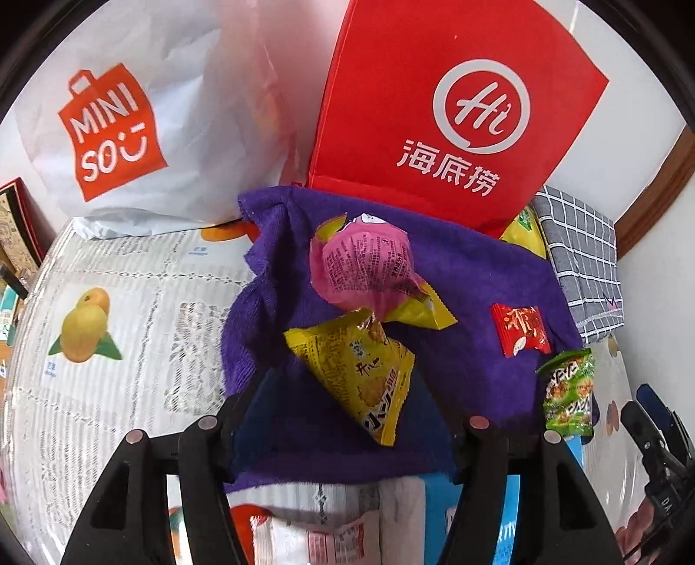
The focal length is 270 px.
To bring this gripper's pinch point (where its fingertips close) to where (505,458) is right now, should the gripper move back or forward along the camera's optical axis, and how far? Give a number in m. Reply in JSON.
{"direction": "back", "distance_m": 0.075}

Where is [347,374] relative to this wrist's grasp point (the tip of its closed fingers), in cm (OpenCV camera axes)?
(0.3, 0.2, 0.3)

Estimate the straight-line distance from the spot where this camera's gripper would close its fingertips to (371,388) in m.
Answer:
0.018

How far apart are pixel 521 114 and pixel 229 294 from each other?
0.873 feet

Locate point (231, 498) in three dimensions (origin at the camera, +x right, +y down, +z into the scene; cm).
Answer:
(-6.3, 11.2, 11.2)

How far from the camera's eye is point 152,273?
0.172m

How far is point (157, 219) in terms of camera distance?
17.6cm

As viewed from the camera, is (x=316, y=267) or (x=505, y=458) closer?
(x=505, y=458)

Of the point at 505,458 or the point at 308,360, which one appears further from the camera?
the point at 308,360

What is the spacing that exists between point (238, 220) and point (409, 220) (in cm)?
15.3

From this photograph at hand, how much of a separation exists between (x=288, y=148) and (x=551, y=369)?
1.025 ft

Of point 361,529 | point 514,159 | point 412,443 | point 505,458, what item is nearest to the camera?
point 505,458

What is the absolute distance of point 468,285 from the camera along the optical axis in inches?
9.50

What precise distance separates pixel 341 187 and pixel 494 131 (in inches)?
5.44

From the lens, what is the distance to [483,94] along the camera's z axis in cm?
12.7

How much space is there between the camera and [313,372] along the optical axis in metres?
0.162

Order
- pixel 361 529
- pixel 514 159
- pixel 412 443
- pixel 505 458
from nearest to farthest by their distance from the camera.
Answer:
pixel 505 458
pixel 361 529
pixel 412 443
pixel 514 159

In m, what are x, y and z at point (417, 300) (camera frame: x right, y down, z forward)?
(0.048, -0.001, 0.167)

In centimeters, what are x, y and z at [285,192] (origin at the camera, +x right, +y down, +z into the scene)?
(-4.4, -8.6, 19.3)

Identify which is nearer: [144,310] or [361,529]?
[361,529]

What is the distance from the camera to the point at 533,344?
20.7 centimetres

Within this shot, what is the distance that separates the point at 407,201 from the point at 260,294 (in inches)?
6.11

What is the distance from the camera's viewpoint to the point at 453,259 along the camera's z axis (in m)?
0.248

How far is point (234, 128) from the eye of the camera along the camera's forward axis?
138 millimetres

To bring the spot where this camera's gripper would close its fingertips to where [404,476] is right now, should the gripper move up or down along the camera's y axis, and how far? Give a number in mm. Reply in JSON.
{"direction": "down", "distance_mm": 54}

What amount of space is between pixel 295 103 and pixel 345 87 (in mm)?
123

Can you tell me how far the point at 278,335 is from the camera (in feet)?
0.530
